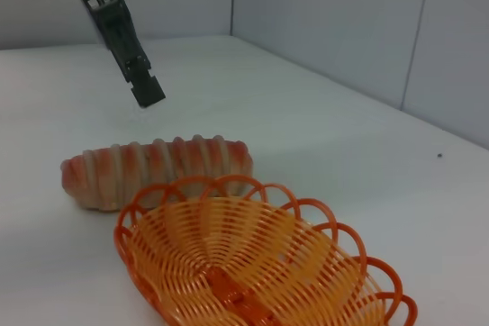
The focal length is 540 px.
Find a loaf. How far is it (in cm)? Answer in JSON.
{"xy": [152, 168], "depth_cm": 39.3}
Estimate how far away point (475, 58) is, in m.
0.51
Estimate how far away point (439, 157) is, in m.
0.51
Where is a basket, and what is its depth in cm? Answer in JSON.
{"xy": [257, 292], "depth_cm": 30.9}
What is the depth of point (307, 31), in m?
0.73
